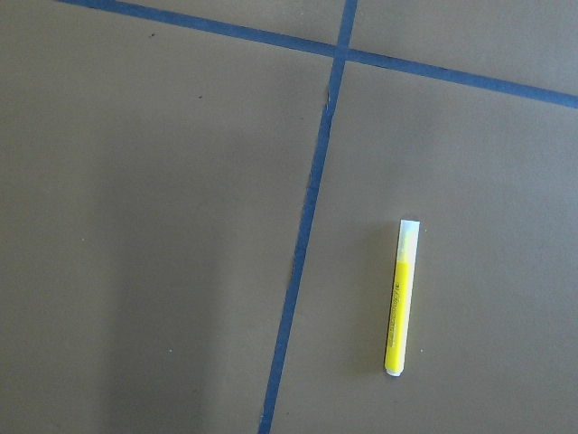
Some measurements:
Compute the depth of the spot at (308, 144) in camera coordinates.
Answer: The spot at (308, 144) is at a depth of 35.6 cm.
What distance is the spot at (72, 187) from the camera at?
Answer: Seen from the camera, the spot at (72, 187) lies at a depth of 35.4 cm.
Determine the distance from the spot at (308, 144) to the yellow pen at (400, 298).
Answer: Measured point to point, the spot at (308, 144) and the yellow pen at (400, 298) are 15.3 cm apart.
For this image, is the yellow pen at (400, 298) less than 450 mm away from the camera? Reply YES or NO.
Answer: YES
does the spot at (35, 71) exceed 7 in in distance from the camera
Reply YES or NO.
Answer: YES
